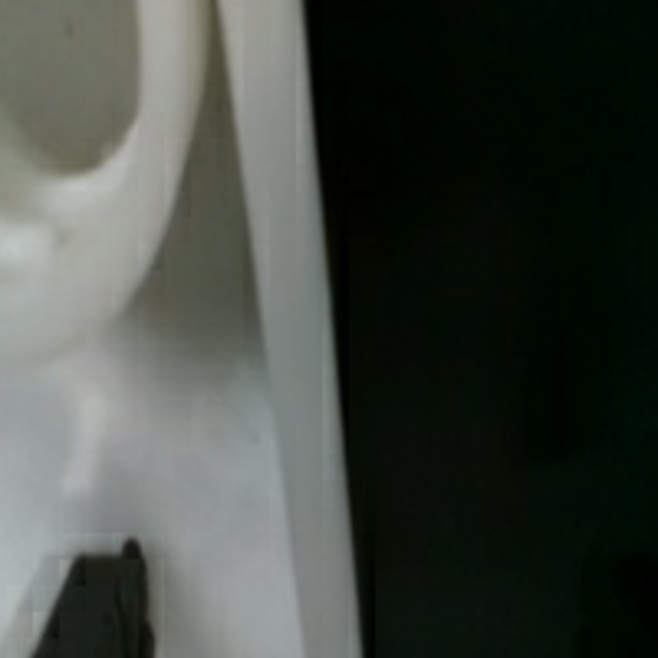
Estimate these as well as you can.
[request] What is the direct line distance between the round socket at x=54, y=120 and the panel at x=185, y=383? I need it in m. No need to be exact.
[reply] 0.03 m
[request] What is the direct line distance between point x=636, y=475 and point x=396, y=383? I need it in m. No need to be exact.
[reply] 0.05 m
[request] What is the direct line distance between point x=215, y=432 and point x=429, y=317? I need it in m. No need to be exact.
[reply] 0.03 m
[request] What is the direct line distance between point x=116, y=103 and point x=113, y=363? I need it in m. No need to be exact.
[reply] 0.02 m
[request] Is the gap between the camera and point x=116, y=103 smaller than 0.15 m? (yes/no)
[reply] yes
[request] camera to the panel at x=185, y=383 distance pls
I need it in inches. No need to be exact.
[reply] 3 in
